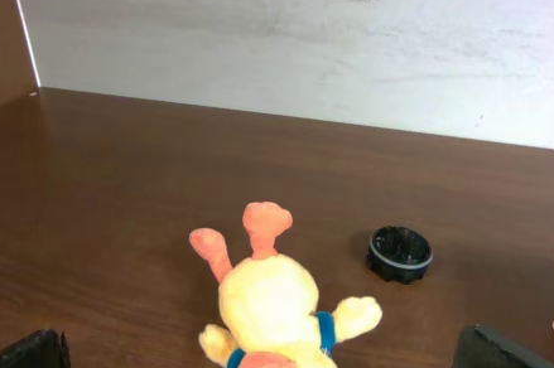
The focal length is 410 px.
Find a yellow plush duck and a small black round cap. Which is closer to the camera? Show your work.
Yellow plush duck: pixel (271, 352), depth ≈ 23.6 cm
Small black round cap: pixel (401, 255), depth ≈ 35.2 cm
Compare the depths: 23.6 < 35.2
Closer: yellow plush duck
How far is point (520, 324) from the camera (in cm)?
31.3
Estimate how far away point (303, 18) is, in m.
0.553
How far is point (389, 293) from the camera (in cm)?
33.6
